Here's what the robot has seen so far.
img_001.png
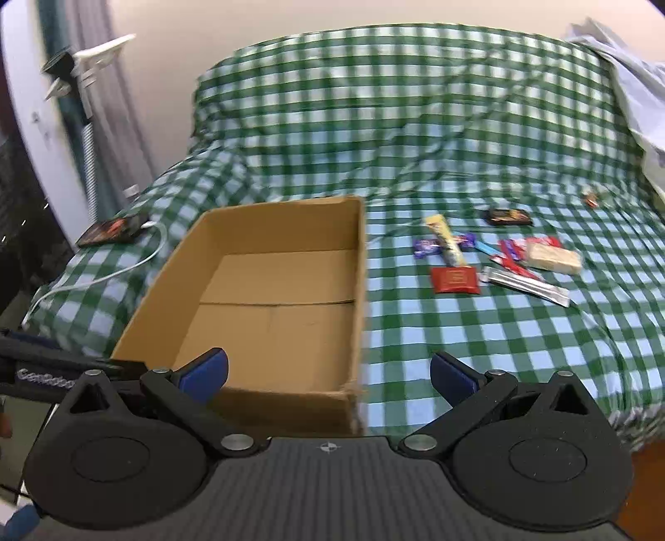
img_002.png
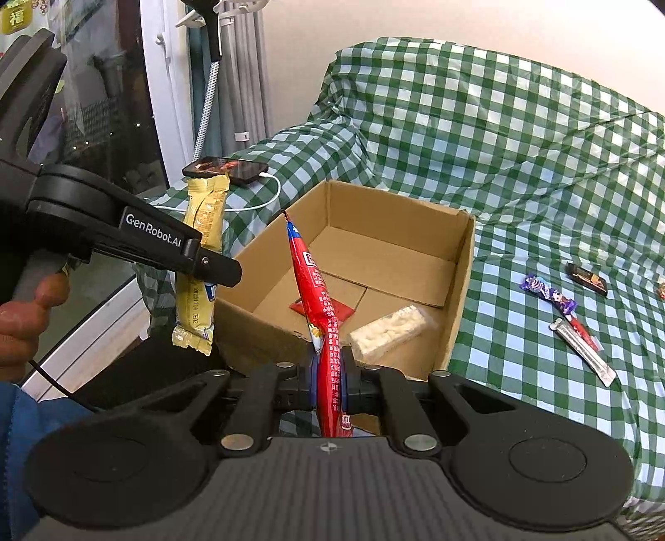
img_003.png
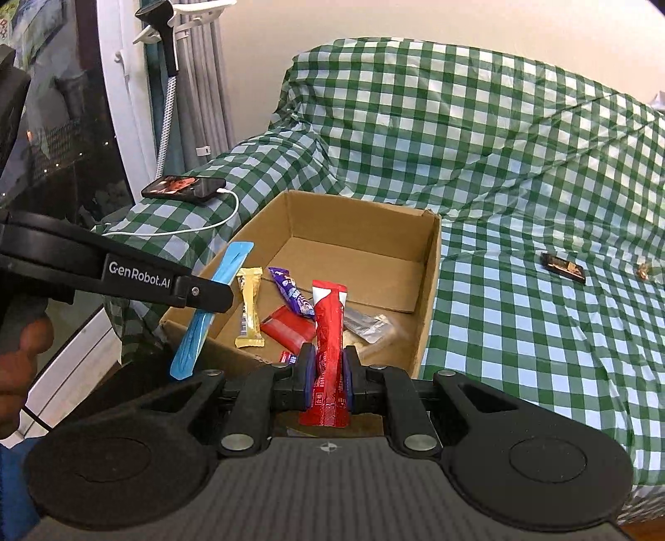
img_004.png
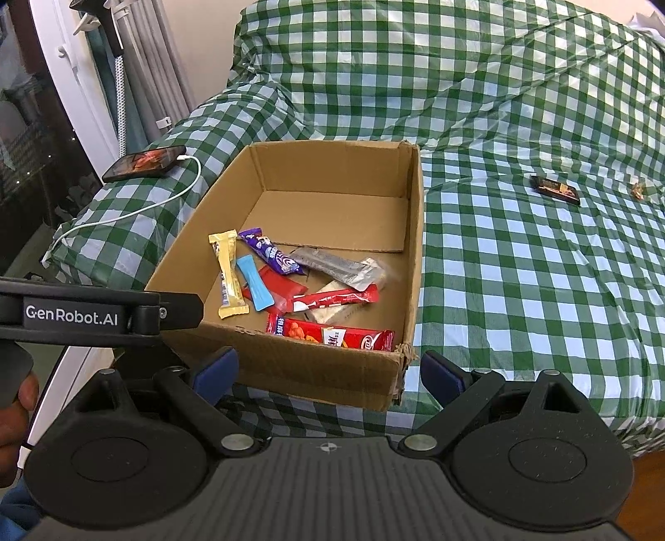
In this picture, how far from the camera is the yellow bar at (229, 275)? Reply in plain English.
Depth: 0.392 metres.
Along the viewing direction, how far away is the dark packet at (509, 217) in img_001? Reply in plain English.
The dark packet at (509, 217) in img_001 sits about 0.581 metres away.
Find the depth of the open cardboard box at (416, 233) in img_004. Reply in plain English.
Roughly 0.318 metres from the viewpoint.
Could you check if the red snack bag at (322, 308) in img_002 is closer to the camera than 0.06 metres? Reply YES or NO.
NO
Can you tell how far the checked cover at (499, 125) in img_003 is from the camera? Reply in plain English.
I'd say 0.617 metres.
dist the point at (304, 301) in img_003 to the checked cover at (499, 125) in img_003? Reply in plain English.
Best guess: 0.633 metres.
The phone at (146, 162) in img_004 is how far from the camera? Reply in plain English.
That's 0.429 metres.
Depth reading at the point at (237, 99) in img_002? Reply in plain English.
Depth: 0.883 metres.
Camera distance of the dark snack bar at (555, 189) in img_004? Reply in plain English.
Somewhere near 0.495 metres.
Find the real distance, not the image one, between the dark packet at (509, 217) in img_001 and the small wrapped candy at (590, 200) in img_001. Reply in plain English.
It's about 0.320 metres.
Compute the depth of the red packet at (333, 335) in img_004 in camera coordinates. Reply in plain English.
The red packet at (333, 335) in img_004 sits about 0.329 metres away.
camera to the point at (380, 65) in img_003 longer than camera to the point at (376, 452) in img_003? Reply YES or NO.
YES
